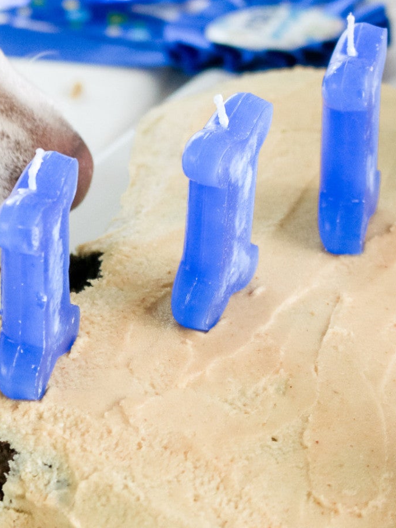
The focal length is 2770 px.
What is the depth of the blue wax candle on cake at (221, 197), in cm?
61.2
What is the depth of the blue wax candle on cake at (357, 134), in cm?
63.3
